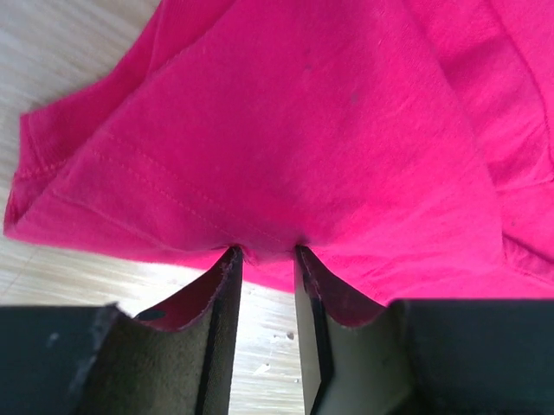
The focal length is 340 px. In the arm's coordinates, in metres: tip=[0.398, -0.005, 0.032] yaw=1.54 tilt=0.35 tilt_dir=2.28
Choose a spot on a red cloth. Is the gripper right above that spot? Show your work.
Red cloth: pixel (374, 133)
Where the gripper would land: (266, 240)
Offset right in the image ≈ 0.045 m
Offset up in the image ≈ 0.047 m
Image right, in the arm's axes = (cos(yaw), sin(yaw)) = (cos(1.54), sin(1.54)) = (0.031, 1.000)
Image up, in the arm's axes = (-sin(yaw), cos(yaw)) = (-1.000, 0.031)
Move = offset right · image right + offset up · image up = 0.045 · (0.031, 1.000) + 0.047 · (-1.000, 0.031) = (-0.046, 0.046) m
New position = tip + move = (0.398, -0.005) + (-0.046, 0.046) = (0.352, 0.041) m
Length of the move = √((-0.046)² + 0.046²) = 0.065 m
Lined up (within 0.02 m)? 0.065 ≥ 0.02, so no
